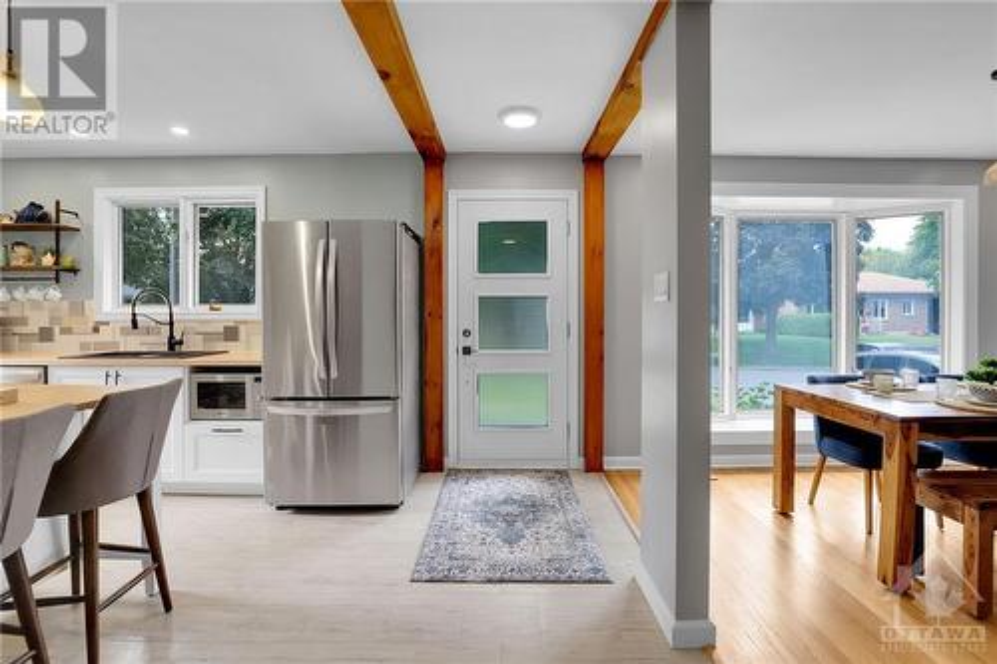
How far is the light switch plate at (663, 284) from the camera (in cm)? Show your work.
Opposite edges: (662, 271), (662, 302)
Physical size ≈ 11.7 cm
Size in the image = 302 − 271 = 31 px
Focal length ≈ 540 px
Depth = focal length × physical size / size in the image = 540 × 11.7 / 31 = 203.8 cm
